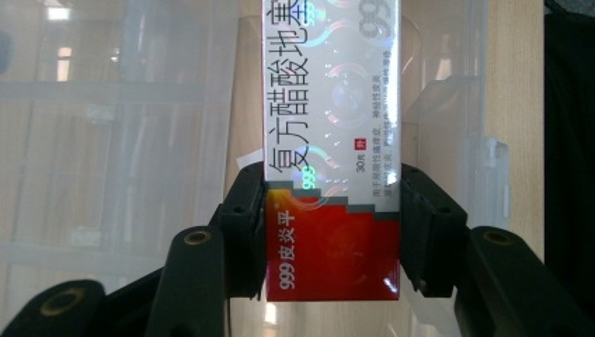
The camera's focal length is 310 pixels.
- pixel (251, 17)-the carton @ (330, 148) closer to camera: The carton @ (330, 148).
- pixel (557, 84) observed depth: 11 inches.
- pixel (453, 129) depth value: 10 inches.
- distant one of pixel (247, 204), pixel (555, 131): Pixel (555, 131).
